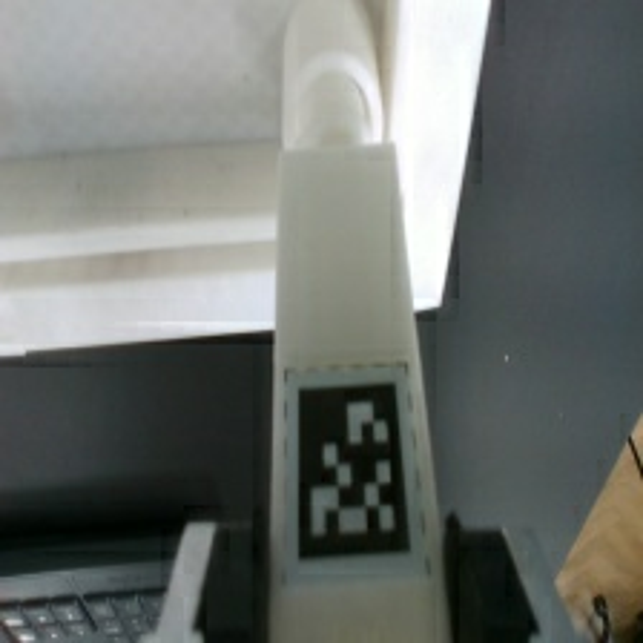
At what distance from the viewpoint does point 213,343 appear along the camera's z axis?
0.23m

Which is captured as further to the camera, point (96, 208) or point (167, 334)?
point (167, 334)

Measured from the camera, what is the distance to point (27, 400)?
0.25 m

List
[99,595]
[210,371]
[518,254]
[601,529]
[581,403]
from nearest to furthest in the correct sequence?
[518,254] → [210,371] → [581,403] → [99,595] → [601,529]

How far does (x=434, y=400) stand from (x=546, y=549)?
16.5 cm

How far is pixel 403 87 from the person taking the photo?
142mm

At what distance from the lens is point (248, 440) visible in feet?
0.90

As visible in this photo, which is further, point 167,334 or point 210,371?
point 210,371

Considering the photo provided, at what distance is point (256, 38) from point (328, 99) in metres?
0.06

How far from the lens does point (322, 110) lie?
0.11 meters

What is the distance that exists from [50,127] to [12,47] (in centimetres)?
1.9

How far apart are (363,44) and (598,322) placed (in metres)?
0.18

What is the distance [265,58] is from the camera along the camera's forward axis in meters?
0.16

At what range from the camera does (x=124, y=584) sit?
309mm

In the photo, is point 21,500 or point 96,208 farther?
point 21,500

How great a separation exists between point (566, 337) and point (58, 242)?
9.58 inches

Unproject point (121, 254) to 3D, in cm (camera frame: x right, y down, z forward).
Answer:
(-7.8, -1.3, 17.5)

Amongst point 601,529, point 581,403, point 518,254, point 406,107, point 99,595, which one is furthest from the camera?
point 601,529

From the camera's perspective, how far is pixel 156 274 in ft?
0.57

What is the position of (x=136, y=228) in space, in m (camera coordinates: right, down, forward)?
(-0.067, -0.018, 0.161)

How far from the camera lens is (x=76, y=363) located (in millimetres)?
235

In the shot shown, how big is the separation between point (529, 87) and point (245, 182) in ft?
0.37

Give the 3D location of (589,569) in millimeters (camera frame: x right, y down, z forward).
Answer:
(1297, 701, 2234)
